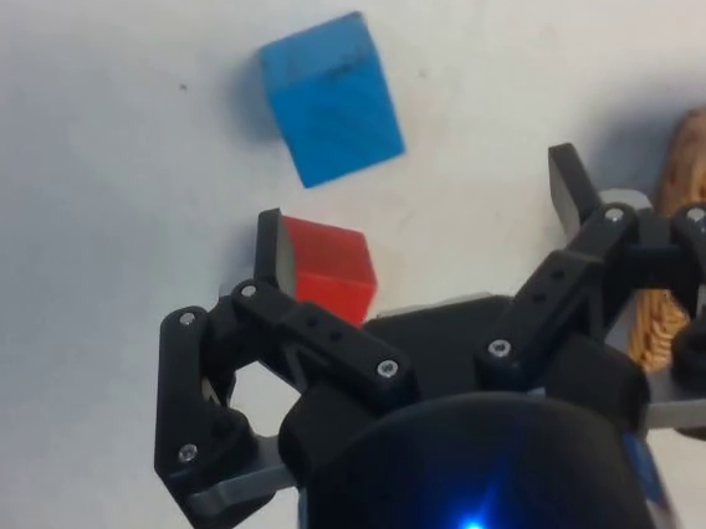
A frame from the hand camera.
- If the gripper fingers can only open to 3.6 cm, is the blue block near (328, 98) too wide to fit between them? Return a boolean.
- true
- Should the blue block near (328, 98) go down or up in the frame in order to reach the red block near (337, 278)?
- down
